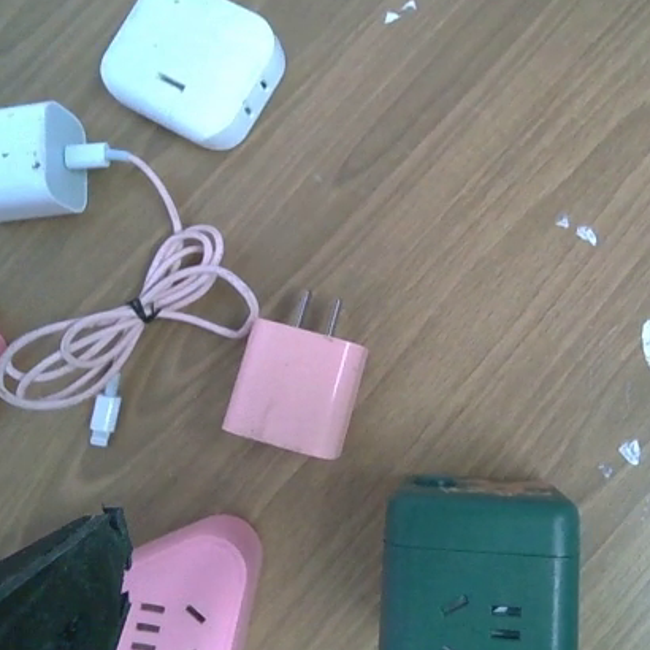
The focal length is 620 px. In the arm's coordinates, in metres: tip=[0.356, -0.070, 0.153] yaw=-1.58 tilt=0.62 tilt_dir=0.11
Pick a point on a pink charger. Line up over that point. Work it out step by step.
Pink charger: pixel (297, 390)
Spot straight below the gripper: (440, 495)
Error right in the image ≈ -0.050 m
Error up in the image ≈ 0.033 m
Image right, in the arm's axes = (cos(yaw), sin(yaw)) = (cos(-1.58), sin(-1.58)) = (-0.009, -1.000)
Image up, in the arm's axes = (-sin(yaw), cos(yaw)) = (1.000, -0.009)
Move = error right * image right + error up * image up = -0.050 * (-0.009, -1.000) + 0.033 * (1.000, -0.009) = (0.033, 0.050) m
Target = tip + move = (0.356, -0.070) + (0.033, 0.050) = (0.389, -0.020) m
Length of the move = sqrt(0.033^2 + 0.050^2) = 0.060 m
Lined up to begin with (within 0.02 m)? 0.060 >= 0.02, so no
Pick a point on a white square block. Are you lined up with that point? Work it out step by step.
White square block: pixel (194, 62)
Spot straight below the gripper: (440, 495)
Error right in the image ≈ -0.097 m
Error up in the image ≈ 0.165 m
Image right, in the arm's axes = (cos(yaw), sin(yaw)) = (cos(-1.58), sin(-1.58)) = (-0.009, -1.000)
Image up, in the arm's axes = (-sin(yaw), cos(yaw)) = (1.000, -0.009)
Move = error right * image right + error up * image up = -0.097 * (-0.009, -1.000) + 0.165 * (1.000, -0.009) = (0.166, 0.096) m
Target = tip + move = (0.356, -0.070) + (0.166, 0.096) = (0.522, 0.026) m
Length of the move = sqrt(0.166^2 + 0.096^2) = 0.192 m
Lined up (within 0.02 m)? 0.192 >= 0.02, so no
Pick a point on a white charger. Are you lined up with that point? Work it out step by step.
White charger: pixel (8, 164)
Spot straight below the gripper: (440, 495)
Error right in the image ≈ -0.166 m
Error up in the image ≈ 0.122 m
Image right, in the arm's axes = (cos(yaw), sin(yaw)) = (cos(-1.58), sin(-1.58)) = (-0.009, -1.000)
Image up, in the arm's axes = (-sin(yaw), cos(yaw)) = (1.000, -0.009)
Move = error right * image right + error up * image up = -0.166 * (-0.009, -1.000) + 0.122 * (1.000, -0.009) = (0.123, 0.165) m
Target = tip + move = (0.356, -0.070) + (0.123, 0.165) = (0.479, 0.095) m
Length of the move = sqrt(0.123^2 + 0.165^2) = 0.206 m
Lined up (within 0.02 m)? 0.206 >= 0.02, so no
